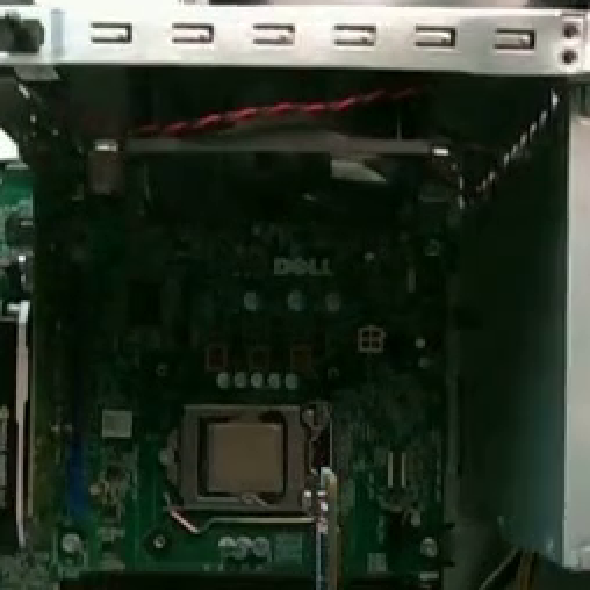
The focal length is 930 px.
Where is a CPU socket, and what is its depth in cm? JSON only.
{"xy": [245, 456], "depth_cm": 39.7}
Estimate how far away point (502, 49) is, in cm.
25.0
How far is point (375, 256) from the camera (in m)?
0.403
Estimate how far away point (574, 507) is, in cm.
26.2
